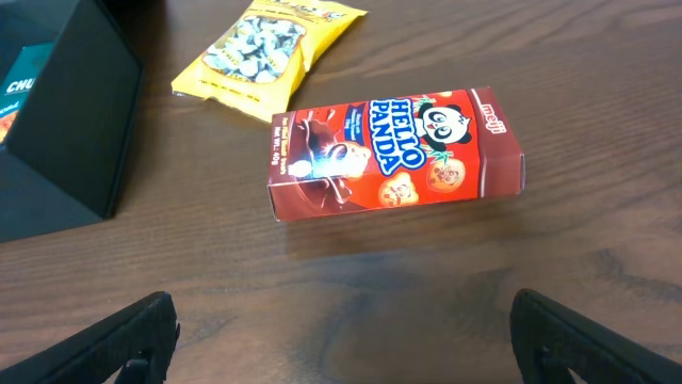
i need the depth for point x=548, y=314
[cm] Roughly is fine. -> 8 centimeters.
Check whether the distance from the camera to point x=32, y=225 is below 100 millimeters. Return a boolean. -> False
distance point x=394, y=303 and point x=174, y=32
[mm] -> 360 millimeters.
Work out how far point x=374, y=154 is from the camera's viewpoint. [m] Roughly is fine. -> 0.19 meters.
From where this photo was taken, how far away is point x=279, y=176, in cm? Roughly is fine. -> 19 centimeters.
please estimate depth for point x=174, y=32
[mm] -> 370 millimeters.
